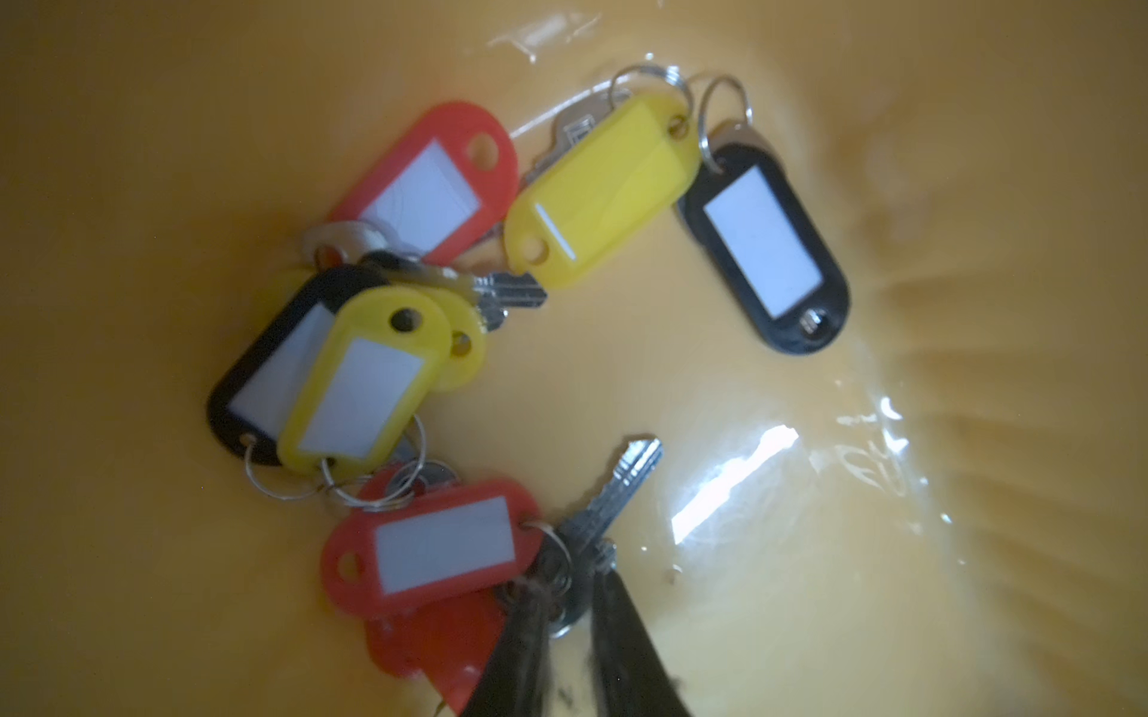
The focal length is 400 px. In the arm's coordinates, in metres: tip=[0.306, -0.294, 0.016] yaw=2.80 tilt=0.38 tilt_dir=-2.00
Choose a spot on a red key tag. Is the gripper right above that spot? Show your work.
Red key tag: at (436, 192)
Going straight down, the gripper lands at: (570, 584)
Offset right in the image ≈ -0.026 m
Offset up in the image ≈ 0.083 m
Image right, in the arm's axes = (cos(yaw), sin(yaw)) = (cos(2.80), sin(2.80)) = (-0.942, 0.335)
Image up, in the arm's axes = (-sin(yaw), cos(yaw)) = (-0.335, -0.942)
Move = offset right * image right + offset up * image up = -0.026 * (-0.942, 0.335) + 0.083 * (-0.335, -0.942) = (-0.003, -0.087) m
New position = tip + move = (0.306, -0.294) + (-0.003, -0.087) = (0.303, -0.381) m
Length of the move = sqrt((-0.003)^2 + (-0.087)^2) = 0.087 m
Lined up (within 0.02 m)? 0.087 >= 0.02, so no
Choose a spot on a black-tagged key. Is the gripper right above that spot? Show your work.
Black-tagged key: at (257, 389)
Going straight down, the gripper lands at: (570, 584)
Offset right in the image ≈ -0.064 m
Offset up in the image ≈ 0.046 m
Image right, in the arm's axes = (cos(yaw), sin(yaw)) = (cos(2.80), sin(2.80)) = (-0.942, 0.335)
Image up, in the arm's axes = (-sin(yaw), cos(yaw)) = (-0.335, -0.942)
Move = offset right * image right + offset up * image up = -0.064 * (-0.942, 0.335) + 0.046 * (-0.335, -0.942) = (0.045, -0.065) m
New position = tip + move = (0.306, -0.294) + (0.045, -0.065) = (0.351, -0.359) m
Length of the move = sqrt(0.045^2 + (-0.065)^2) = 0.079 m
Lined up (within 0.02 m)? 0.079 >= 0.02, so no
